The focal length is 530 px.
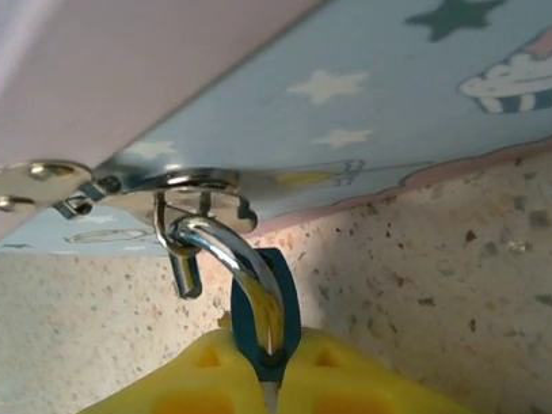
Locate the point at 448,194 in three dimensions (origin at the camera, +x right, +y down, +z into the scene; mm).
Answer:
(30, -2, 92)

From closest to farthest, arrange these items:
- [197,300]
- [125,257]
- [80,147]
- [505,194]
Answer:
[80,147], [505,194], [197,300], [125,257]

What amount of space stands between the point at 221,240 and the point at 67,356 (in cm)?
18.7

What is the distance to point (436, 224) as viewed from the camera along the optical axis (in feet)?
0.309

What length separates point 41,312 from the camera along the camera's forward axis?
0.900 feet

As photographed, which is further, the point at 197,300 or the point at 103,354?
the point at 103,354

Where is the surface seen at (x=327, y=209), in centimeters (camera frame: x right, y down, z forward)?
(1.0, 0.0, 10.8)

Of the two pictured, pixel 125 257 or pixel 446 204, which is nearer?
pixel 446 204

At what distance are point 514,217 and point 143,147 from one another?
0.057 metres

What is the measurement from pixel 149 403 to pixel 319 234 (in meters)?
0.057

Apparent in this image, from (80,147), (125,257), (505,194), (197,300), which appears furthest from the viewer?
(125,257)

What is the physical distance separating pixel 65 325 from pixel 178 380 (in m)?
0.189

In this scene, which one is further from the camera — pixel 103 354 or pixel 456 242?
pixel 103 354

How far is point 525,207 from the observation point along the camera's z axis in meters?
0.082

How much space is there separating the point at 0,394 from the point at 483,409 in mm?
323

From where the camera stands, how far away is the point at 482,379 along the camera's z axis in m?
0.085

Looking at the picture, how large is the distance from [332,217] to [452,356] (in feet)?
0.121

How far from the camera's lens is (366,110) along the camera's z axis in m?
0.058

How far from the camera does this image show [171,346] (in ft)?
0.539

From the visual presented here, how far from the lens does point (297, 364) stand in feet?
0.265

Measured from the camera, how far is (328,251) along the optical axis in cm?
11.4

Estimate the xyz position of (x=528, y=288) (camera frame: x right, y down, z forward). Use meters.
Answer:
(0.038, 0.012, 0.081)

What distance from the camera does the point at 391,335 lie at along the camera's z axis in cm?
10.0
